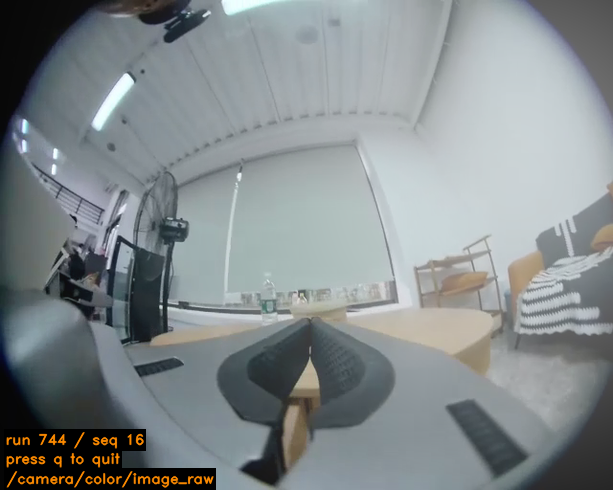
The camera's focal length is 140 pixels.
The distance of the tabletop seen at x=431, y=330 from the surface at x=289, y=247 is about 1.42 metres.
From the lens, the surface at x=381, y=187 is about 1.47 metres away.
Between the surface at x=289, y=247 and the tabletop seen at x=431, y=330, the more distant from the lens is the surface at x=289, y=247.
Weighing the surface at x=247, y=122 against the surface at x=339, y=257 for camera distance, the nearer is the surface at x=339, y=257.
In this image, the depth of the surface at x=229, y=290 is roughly 1.50 metres.
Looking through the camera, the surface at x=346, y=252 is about 1.49 metres away.
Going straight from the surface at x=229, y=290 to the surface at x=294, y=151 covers 2.20 metres.
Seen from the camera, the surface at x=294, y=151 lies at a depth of 2.08 metres.
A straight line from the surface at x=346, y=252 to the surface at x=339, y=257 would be 0.09 metres long.
